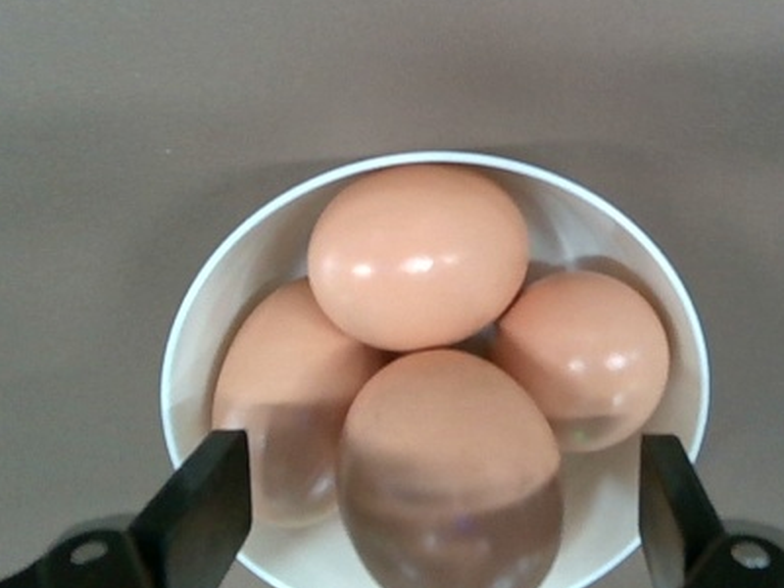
To come in line with the gripper, the small light-brown oval egg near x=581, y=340 has to travel across the image to the left.
The vertical direction in the picture that takes the bowl near x=581, y=232 to the small light-brown oval egg is down.
Side of the gripper the bowl near x=581, y=232 is on (as seen in the image): right
